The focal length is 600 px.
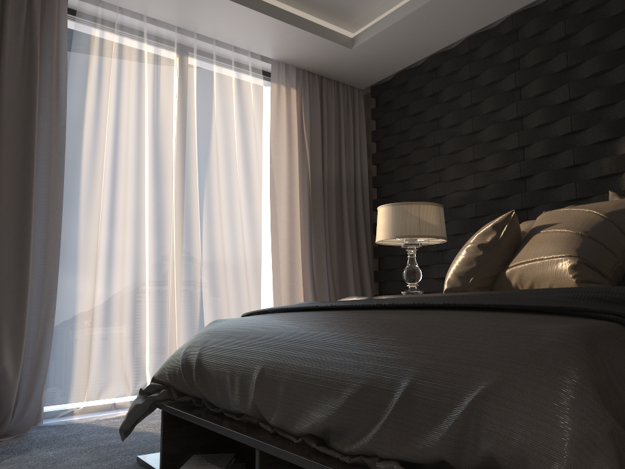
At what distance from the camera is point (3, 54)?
11.2ft

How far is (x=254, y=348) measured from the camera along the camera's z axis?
1.84 metres

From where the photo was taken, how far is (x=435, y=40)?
4.23m

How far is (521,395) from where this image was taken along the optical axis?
0.97 m

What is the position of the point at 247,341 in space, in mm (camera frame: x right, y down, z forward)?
(-201, 335, 1920)

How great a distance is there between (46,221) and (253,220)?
1.41m

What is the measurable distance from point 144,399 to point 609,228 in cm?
190

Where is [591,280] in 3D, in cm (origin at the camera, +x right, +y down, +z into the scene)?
(101, 17, 207)

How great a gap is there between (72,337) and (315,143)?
7.43 feet

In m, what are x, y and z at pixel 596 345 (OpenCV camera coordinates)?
(0.50, 0.20, 1.01)

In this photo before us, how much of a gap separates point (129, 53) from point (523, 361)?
356 cm

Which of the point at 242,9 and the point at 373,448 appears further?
the point at 242,9

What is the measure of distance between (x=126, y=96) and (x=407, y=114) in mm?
2100

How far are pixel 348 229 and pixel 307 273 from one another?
0.55 metres

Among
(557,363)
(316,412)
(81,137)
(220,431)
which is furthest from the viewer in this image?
(81,137)

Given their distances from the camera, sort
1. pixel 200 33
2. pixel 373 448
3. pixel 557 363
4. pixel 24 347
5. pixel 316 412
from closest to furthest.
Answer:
pixel 557 363 → pixel 373 448 → pixel 316 412 → pixel 24 347 → pixel 200 33

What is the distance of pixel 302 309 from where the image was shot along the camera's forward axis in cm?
226

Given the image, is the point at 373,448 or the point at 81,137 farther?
the point at 81,137

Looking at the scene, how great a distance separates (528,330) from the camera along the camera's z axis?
1.11 meters

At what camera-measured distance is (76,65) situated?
147 inches

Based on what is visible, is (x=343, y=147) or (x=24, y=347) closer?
(x=24, y=347)

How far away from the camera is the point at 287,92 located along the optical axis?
475 cm

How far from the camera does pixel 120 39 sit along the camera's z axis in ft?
12.9
